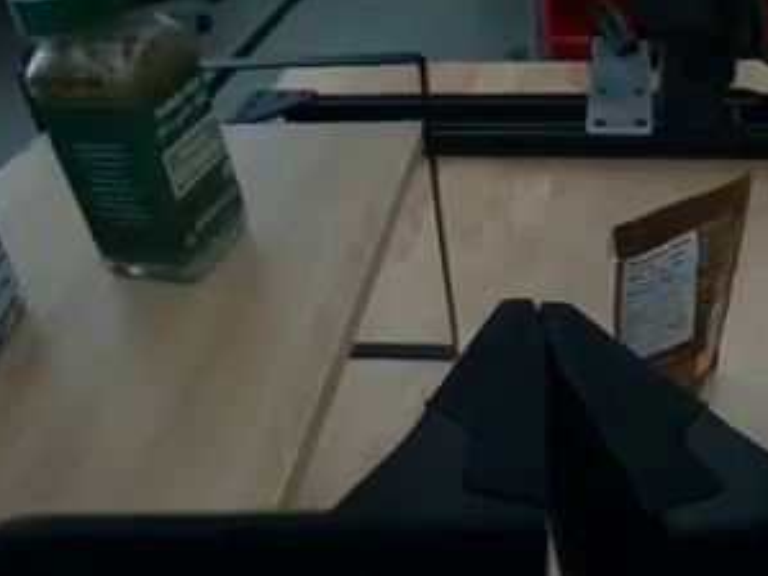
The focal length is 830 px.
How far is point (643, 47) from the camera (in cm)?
74.9
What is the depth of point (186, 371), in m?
0.260
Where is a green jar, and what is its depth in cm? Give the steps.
Location: (111, 75)
Opposite edges: (55, 144), (208, 99)
Size in the image = sqrt((208 - 55)**2 + (144 - 99)**2) = 159 px
Real size ~ 5.1 cm
Distance = focal length * real size / size in the image = 830 * 5.1 / 159 = 26.6 cm
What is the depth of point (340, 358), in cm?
26.6
